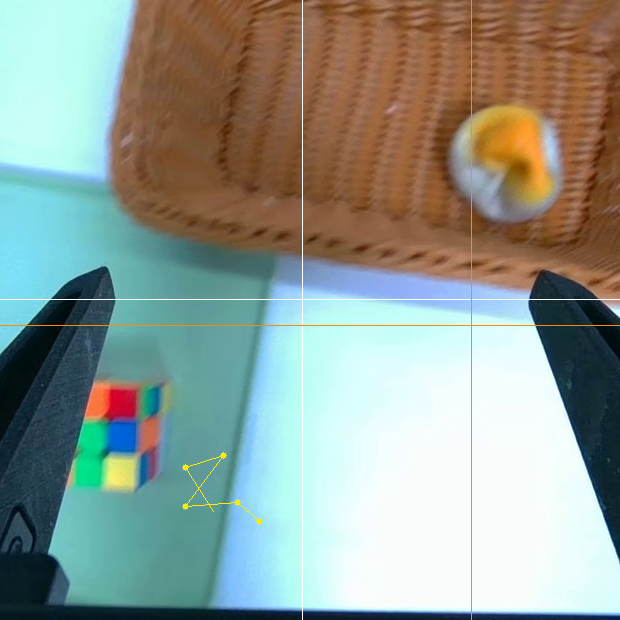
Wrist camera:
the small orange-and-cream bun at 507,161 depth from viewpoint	317 mm.
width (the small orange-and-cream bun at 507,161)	61 mm.
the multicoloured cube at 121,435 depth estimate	296 mm.
